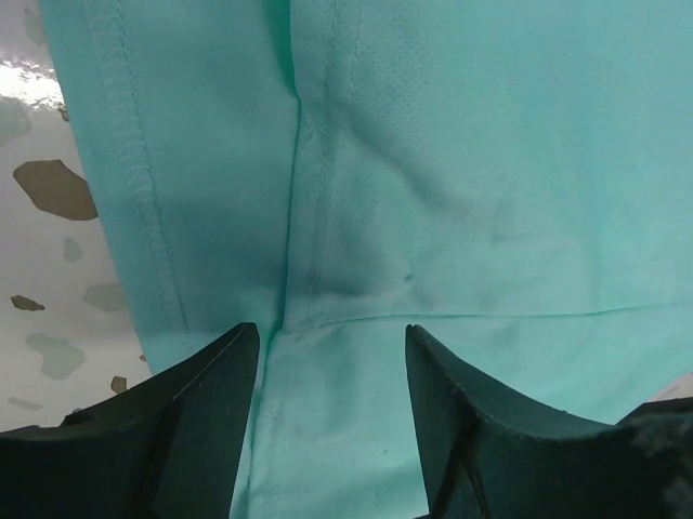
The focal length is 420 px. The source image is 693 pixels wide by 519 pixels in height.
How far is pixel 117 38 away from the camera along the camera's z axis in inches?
3.98

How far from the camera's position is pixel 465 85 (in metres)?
0.127

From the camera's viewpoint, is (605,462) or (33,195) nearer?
(605,462)

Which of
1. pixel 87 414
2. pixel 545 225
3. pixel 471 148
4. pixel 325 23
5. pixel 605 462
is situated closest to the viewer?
pixel 605 462

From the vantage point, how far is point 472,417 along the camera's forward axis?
0.231 feet

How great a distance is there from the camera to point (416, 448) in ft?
0.759

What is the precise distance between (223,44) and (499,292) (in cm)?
14.1

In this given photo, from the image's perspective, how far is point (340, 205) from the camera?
0.461ft

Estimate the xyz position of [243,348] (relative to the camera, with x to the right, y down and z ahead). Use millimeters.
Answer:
(-33, 26, 126)

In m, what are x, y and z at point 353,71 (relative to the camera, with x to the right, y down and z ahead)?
(0.000, -0.052, 0.114)

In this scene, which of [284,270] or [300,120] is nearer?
[300,120]

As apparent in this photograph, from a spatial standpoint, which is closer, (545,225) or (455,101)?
(455,101)

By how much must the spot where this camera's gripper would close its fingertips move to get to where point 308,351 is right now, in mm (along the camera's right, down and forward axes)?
(-11, 14, 33)

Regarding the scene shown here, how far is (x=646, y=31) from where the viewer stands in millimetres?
140

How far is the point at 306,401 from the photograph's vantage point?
0.198 metres

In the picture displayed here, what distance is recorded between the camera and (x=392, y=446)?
0.740 ft

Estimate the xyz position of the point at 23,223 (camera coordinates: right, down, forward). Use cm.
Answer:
(-9.2, -1.1, 11.6)

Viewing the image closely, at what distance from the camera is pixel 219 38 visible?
10.8 centimetres

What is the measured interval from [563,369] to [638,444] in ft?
0.693

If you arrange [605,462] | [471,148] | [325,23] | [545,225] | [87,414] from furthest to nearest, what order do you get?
[545,225]
[471,148]
[325,23]
[87,414]
[605,462]

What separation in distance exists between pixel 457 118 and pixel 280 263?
0.077m

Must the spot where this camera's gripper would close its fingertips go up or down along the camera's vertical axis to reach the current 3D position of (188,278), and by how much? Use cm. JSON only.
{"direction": "up", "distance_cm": 1.9}

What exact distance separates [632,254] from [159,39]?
0.683 feet

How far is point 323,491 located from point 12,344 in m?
0.166

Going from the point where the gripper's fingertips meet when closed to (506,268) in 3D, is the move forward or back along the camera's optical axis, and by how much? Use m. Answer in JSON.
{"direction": "forward", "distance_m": 0.028}

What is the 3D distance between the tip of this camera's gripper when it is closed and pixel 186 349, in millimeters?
57

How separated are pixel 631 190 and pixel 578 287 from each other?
48 mm
